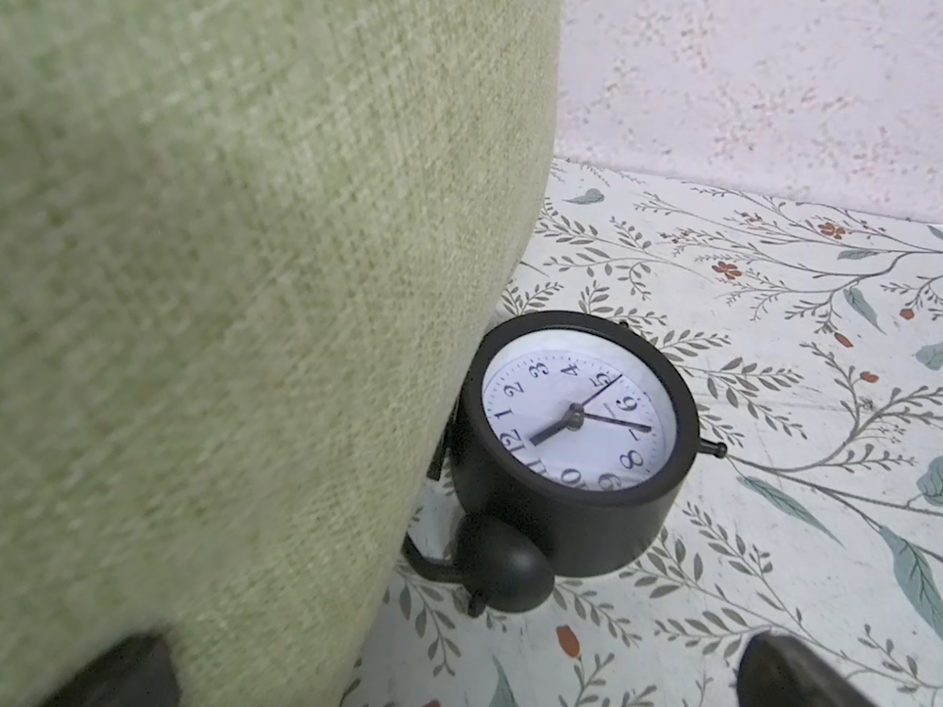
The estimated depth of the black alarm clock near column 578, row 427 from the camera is 229 mm.
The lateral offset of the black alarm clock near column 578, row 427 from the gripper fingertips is 38 mm right.
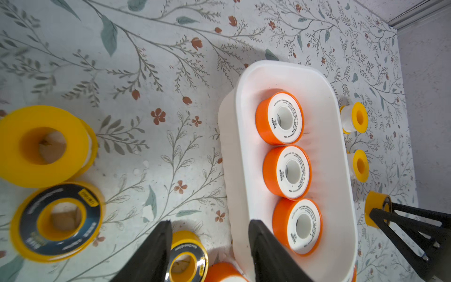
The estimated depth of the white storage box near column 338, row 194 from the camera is 216 mm.
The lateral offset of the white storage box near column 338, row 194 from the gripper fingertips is 170 mm right.
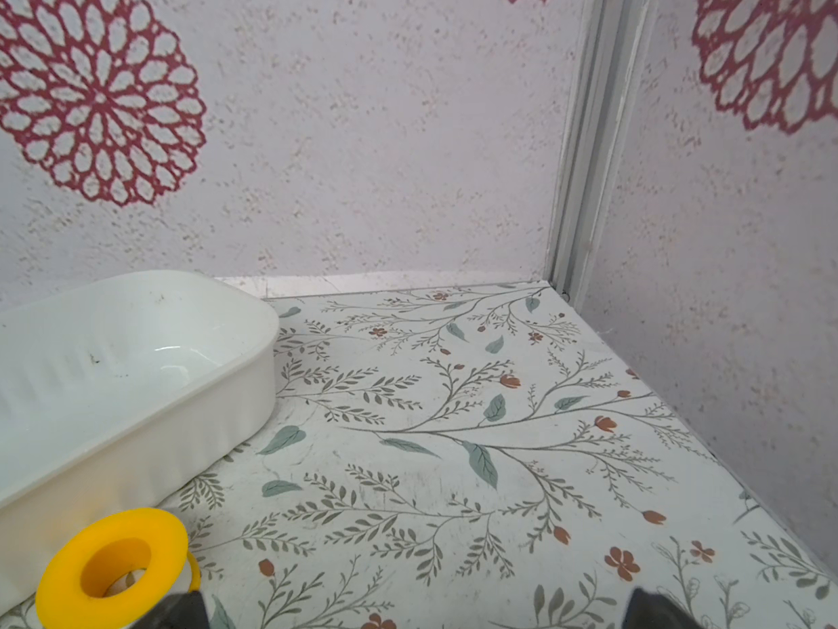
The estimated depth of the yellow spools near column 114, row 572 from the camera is 215 mm.
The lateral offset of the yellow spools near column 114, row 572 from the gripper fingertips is 143 mm left.
